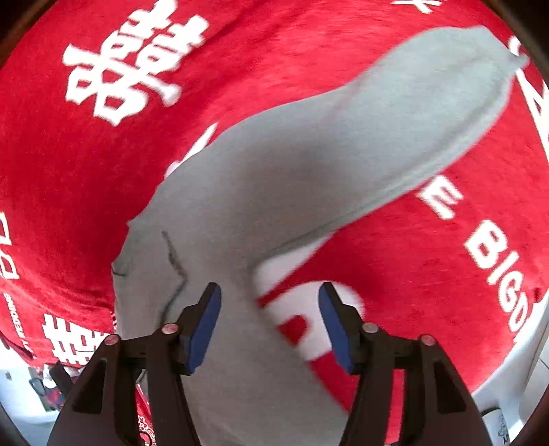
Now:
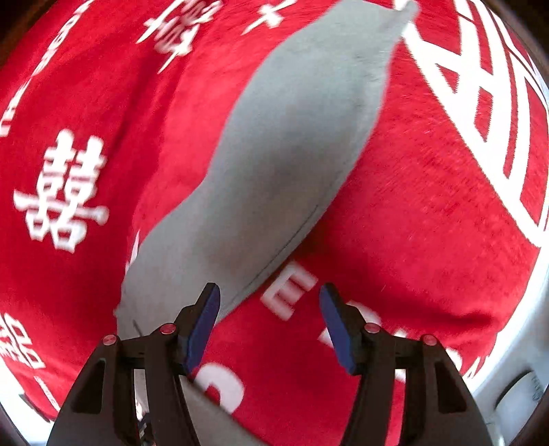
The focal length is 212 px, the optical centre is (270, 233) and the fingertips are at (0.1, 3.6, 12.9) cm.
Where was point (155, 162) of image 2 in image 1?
[254, 67]
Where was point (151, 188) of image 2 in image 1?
[245, 86]
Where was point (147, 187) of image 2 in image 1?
[239, 85]
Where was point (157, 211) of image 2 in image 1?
[251, 107]
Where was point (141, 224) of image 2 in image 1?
[223, 115]
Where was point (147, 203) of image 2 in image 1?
[236, 98]
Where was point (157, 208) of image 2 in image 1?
[252, 104]
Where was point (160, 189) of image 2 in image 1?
[259, 88]
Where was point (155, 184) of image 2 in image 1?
[253, 84]
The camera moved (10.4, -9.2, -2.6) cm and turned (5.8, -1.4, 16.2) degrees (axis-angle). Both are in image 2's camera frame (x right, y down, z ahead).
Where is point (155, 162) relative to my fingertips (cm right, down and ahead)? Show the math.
Same point in image 1: (254, 67)
Lens distortion: too large to triangulate
Estimated depth ≈ 27.1 cm
Right of the camera ≈ -17.2 cm
Down from the camera ≈ -10.7 cm
From the fingertips = (right, down, depth) − fingertips = (-17.2, -10.7, 27.1) − (0.1, 3.6, 12.9) = (-17.3, -14.3, 14.2) cm
Would closing now pinch that exact spot? no
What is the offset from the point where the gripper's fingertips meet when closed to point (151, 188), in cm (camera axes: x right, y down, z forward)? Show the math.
Same point in image 1: (245, 86)
Lens distortion: too large to triangulate
Estimated depth ≈ 27.3 cm
Right of the camera ≈ -17.7 cm
Down from the camera ≈ -6.7 cm
From the fingertips = (right, down, depth) − fingertips = (-17.7, -6.7, 27.3) − (0.1, 3.6, 12.9) = (-17.8, -10.3, 14.4) cm
Would closing now pinch that exact spot? no
